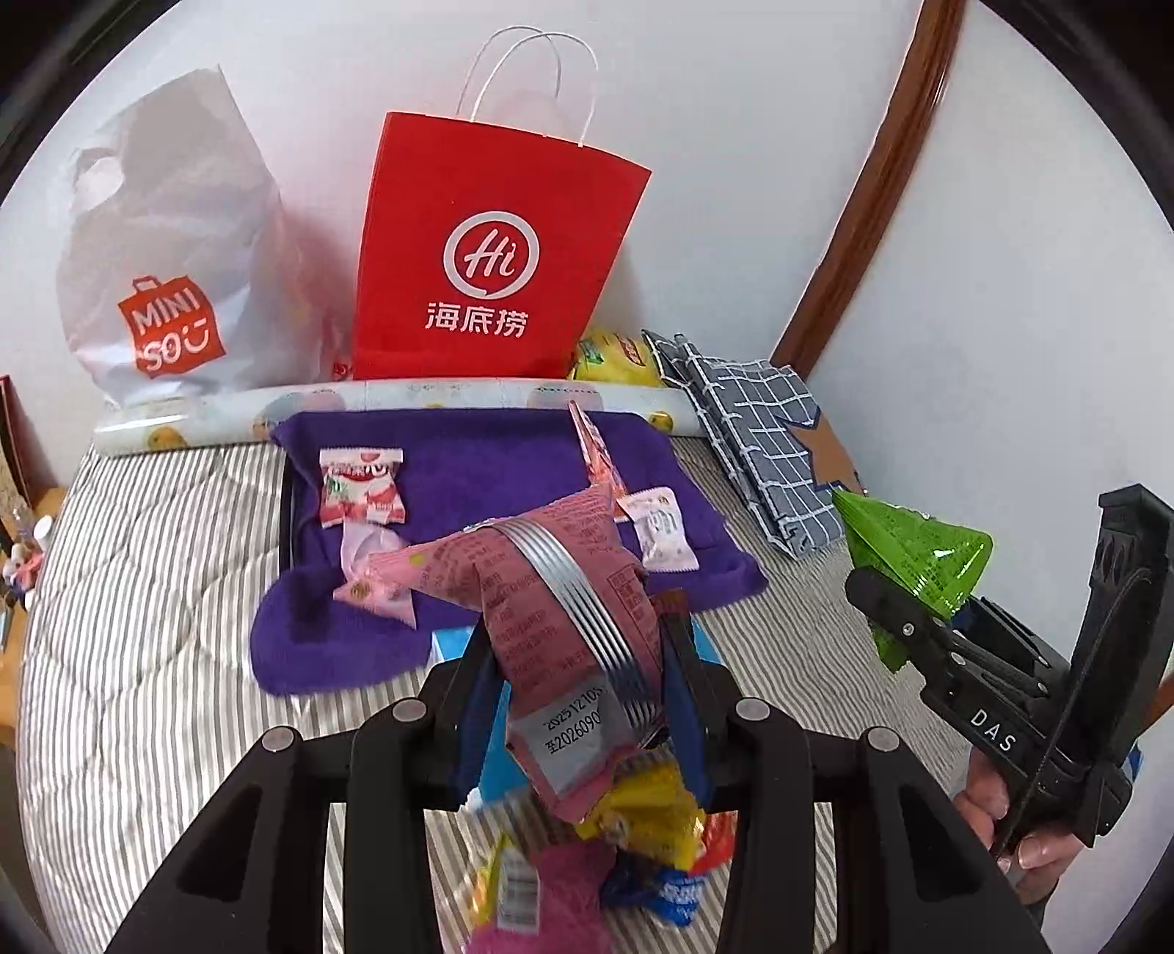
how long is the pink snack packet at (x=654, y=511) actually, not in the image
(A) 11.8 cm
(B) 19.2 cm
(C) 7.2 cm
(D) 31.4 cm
(C) 7.2 cm
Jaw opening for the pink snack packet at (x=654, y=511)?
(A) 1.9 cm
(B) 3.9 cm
(B) 3.9 cm
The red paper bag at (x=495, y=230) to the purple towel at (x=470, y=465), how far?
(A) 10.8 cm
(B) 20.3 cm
(B) 20.3 cm
